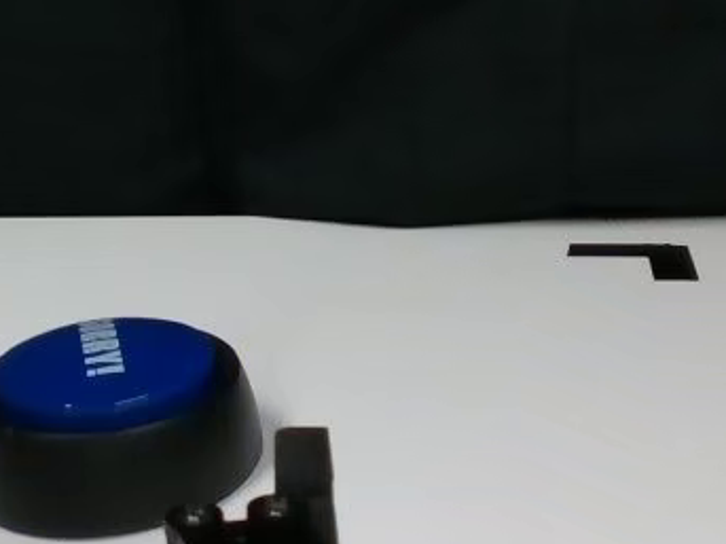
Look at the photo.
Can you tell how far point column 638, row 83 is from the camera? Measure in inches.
About 21.1 in from the camera.
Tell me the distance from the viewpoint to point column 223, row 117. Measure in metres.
Looks like 0.598 m.
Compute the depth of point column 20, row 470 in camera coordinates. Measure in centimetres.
Roughly 33.7 cm from the viewpoint.
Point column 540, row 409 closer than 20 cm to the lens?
No
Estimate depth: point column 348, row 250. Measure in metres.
That's 0.550 m.
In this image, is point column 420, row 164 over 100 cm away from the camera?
No
